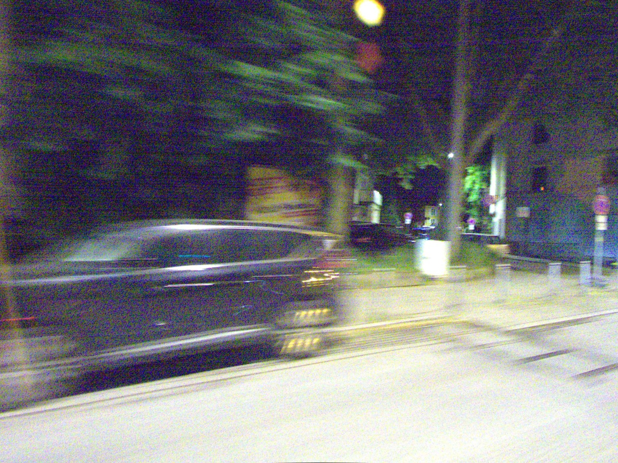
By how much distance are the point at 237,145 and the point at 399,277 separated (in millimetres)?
5588

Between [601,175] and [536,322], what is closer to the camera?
[536,322]

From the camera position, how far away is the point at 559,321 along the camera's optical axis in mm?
7073

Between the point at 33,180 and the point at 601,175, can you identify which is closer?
the point at 33,180

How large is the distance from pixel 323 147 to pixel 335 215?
9.38 feet

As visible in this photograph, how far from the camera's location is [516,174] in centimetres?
2594

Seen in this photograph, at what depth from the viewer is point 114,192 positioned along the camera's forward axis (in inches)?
458

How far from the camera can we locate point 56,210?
10041mm

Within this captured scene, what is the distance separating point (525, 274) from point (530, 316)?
7.23m

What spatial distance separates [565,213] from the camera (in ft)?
75.3

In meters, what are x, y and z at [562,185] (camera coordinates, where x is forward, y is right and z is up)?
(23.18, 15.86, 2.80)

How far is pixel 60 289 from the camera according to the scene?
140 inches

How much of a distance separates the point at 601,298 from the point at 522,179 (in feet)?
60.6

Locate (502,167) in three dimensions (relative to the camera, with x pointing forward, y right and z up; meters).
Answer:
(30.32, 15.70, 5.03)

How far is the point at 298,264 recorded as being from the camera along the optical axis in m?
4.66

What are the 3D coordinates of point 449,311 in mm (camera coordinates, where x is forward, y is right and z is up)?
(7540, 2839, -1549)

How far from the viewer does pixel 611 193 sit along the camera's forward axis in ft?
68.4

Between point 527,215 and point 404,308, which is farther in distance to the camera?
point 527,215

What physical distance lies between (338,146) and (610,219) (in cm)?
2097

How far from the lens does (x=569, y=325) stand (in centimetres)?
675

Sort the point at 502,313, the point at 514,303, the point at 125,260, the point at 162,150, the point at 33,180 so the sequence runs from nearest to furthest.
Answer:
1. the point at 125,260
2. the point at 502,313
3. the point at 514,303
4. the point at 162,150
5. the point at 33,180

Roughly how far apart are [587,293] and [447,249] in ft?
13.0

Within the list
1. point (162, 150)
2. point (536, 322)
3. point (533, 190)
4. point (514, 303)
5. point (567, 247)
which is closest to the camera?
point (536, 322)
